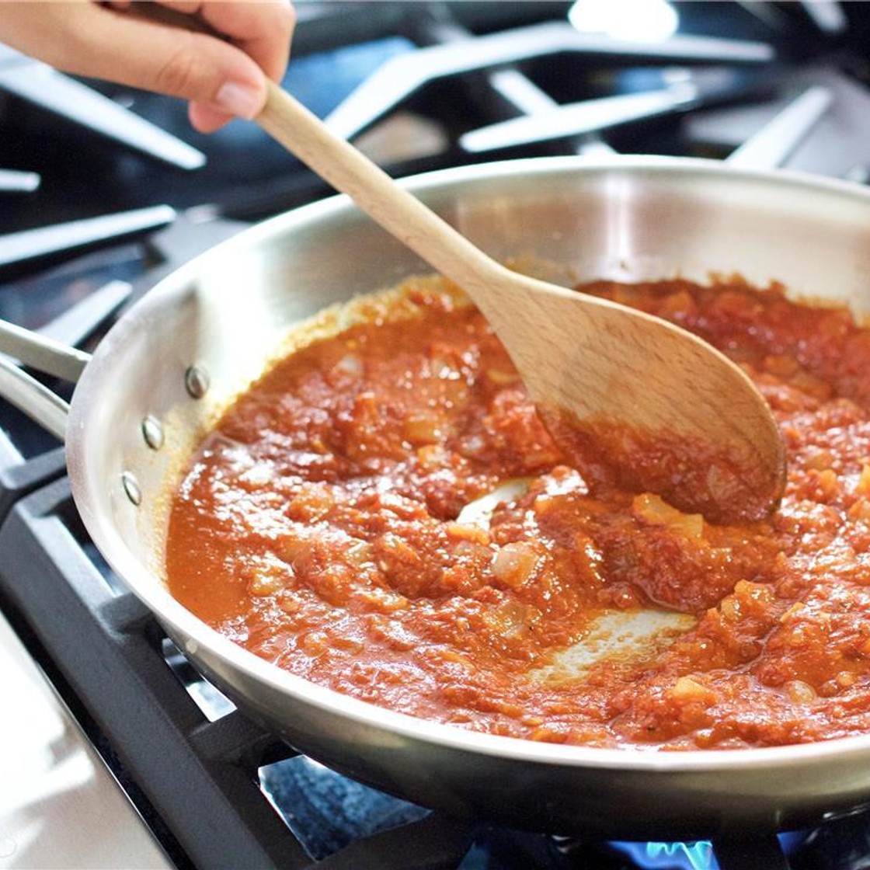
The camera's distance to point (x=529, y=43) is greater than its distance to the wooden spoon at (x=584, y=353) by 17 centimetres.
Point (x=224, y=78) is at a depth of 53 centimetres.
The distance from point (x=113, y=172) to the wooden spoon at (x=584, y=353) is 21 centimetres.
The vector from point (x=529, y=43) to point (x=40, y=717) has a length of 35 centimetres.
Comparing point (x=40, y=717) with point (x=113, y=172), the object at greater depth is point (x=113, y=172).
